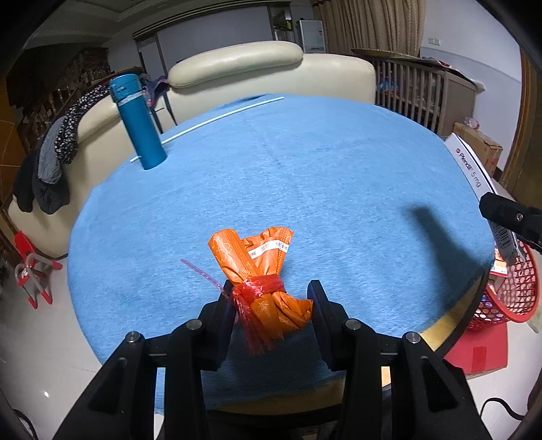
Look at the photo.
[request] How much distance separates the camera from the cream sofa at (257,74)? I need it in cm. Answer in JSON.
[reply] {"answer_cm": 62.0}
[request] How much distance separates the camera from the round blue table at (305,169)? I need it in cm. Answer in JSON.
[reply] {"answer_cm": 28.1}
[request] How much distance separates the camera from the thin white rod at (217,118)? I need it in cm. Answer in JSON.
[reply] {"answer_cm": 55.9}
[request] How much distance separates the camera from the teal bottle at (139,125)? I need it in cm. Answer in JSON.
[reply] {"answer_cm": 32.0}
[request] How much distance separates the camera from point (181,186)? I need it in cm. Answer in JSON.
[reply] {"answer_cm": 30.3}
[request] How much distance separates the camera from point (327,400)? I need it in cm. Answer in JSON.
[reply] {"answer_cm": 9.9}
